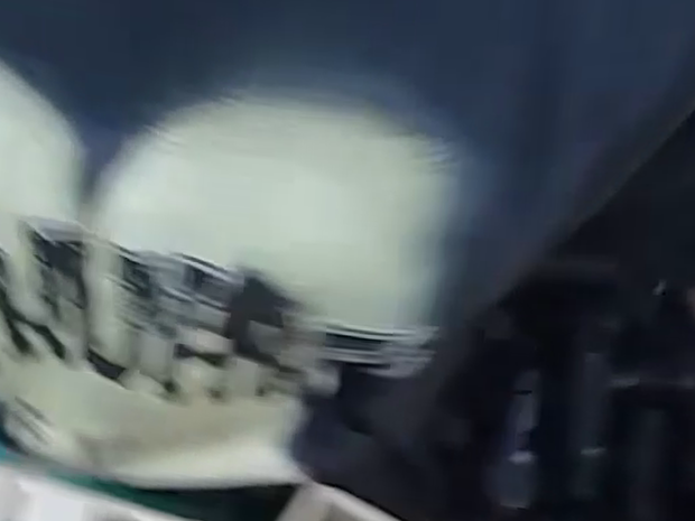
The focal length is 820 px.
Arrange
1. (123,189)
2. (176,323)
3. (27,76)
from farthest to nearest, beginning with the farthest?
(176,323), (123,189), (27,76)

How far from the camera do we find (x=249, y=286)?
10.16 inches

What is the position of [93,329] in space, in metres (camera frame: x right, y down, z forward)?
(-0.092, 0.025, 0.284)

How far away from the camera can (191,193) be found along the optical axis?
0.770ft

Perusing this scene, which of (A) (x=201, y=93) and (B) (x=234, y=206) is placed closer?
(A) (x=201, y=93)

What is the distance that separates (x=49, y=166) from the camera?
0.761 feet

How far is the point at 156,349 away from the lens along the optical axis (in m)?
0.289

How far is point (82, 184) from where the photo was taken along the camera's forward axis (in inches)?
9.26

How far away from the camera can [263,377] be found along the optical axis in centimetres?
30.4

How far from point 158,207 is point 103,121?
1.25 inches

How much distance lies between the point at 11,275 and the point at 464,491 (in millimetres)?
819

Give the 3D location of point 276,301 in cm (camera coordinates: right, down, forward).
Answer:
(-2.4, 1.3, 26.2)

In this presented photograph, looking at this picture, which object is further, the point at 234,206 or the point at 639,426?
the point at 639,426

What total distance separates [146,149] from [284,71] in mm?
45

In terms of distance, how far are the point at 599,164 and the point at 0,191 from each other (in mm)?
183

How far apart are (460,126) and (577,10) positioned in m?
0.037

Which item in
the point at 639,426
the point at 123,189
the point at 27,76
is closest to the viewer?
the point at 27,76

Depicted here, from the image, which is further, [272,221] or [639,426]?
[639,426]

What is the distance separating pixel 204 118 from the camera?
218 millimetres

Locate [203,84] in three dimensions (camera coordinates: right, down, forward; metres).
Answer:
(-0.038, -0.045, 0.211)

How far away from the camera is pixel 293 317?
266 millimetres

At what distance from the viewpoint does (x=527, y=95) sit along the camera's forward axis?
226 mm

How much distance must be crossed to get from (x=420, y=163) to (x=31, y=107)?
107 mm
